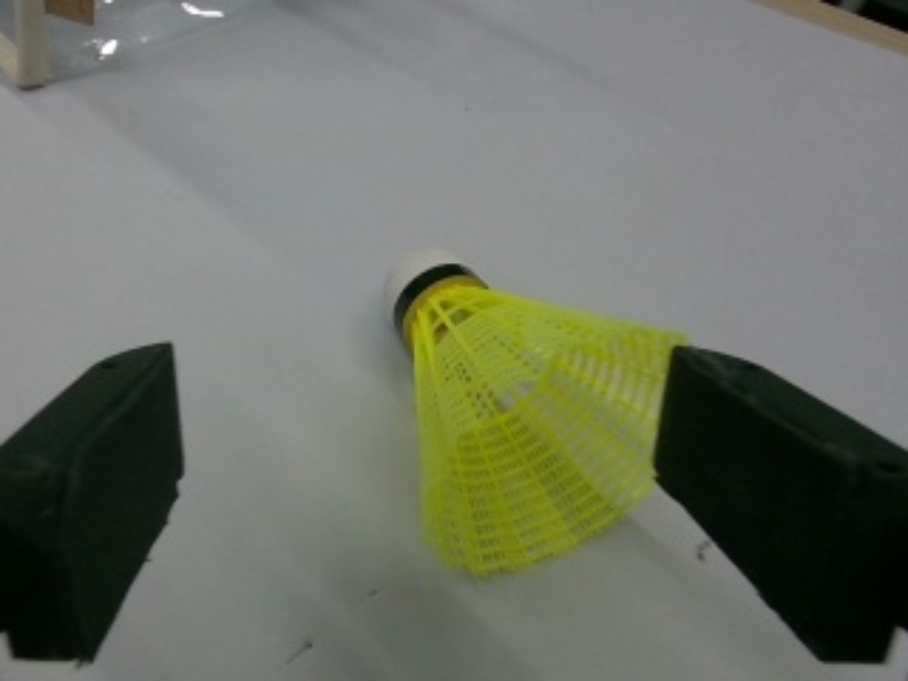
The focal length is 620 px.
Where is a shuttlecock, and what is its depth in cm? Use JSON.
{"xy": [520, 427], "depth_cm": 15.7}
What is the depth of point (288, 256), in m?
0.20
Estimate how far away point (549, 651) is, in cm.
12.9
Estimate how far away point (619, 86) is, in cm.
26.5
